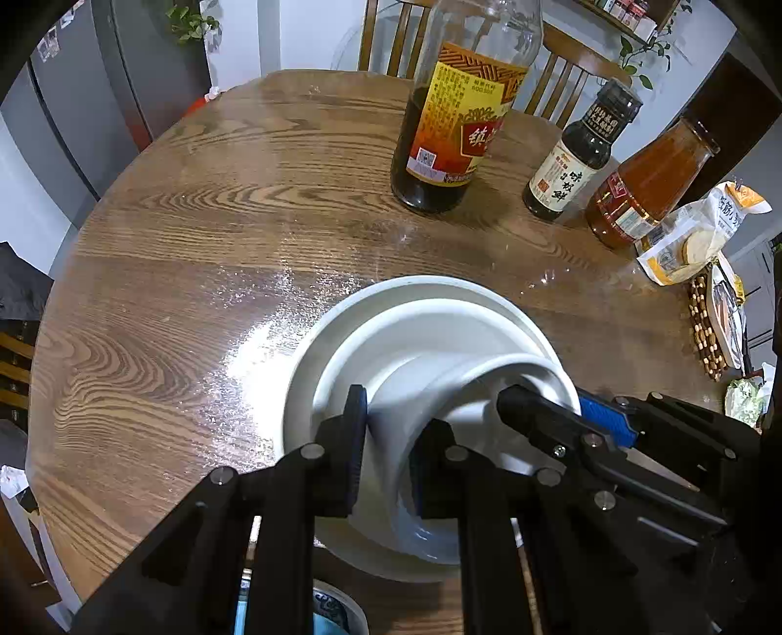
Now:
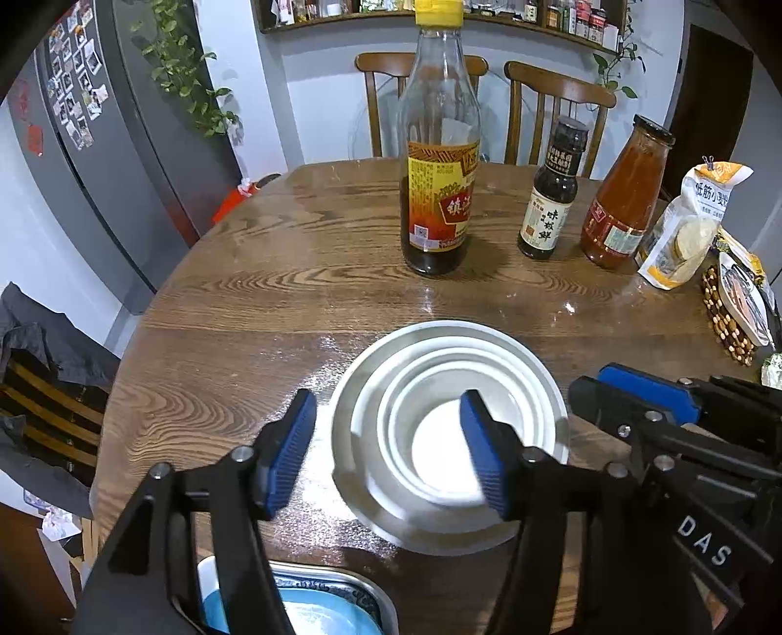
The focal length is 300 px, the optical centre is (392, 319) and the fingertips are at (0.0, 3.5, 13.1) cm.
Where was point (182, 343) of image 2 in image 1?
[112, 276]
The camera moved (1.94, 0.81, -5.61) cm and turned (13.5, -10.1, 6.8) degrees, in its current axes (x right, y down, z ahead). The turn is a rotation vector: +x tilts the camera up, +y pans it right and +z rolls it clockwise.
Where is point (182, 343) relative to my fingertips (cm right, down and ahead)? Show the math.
Same point in image 1: (112, 276)
Lens distortion: too large to triangulate
Estimated depth: about 26.1 cm
Right of the camera: about -22.3 cm
Down from the camera: about 2.6 cm
Offset = (right, down, depth) - fingertips = (-22.3, 2.6, 26.1) - (0.0, 3.5, 13.1) = (-22.3, -0.9, 13.0) cm
If I closed now, would that point be between the fingertips? no
